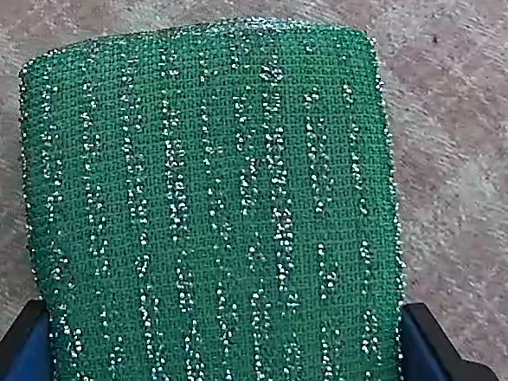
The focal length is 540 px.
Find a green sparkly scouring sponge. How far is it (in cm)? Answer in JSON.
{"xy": [216, 268], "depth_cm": 10.2}
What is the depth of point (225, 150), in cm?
10.6
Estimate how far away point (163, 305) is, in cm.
10.1
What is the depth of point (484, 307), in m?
0.13
